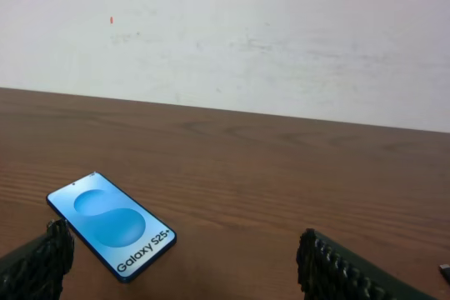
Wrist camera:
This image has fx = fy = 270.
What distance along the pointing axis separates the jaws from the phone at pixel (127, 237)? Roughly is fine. 6 in
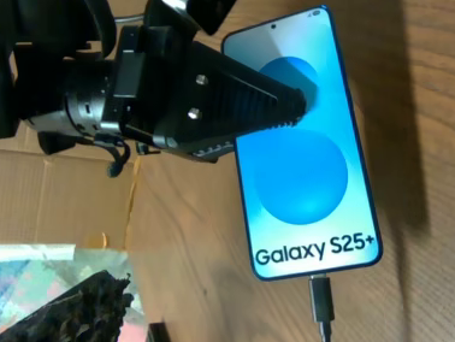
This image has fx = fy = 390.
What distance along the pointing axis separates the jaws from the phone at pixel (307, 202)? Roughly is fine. 5 in
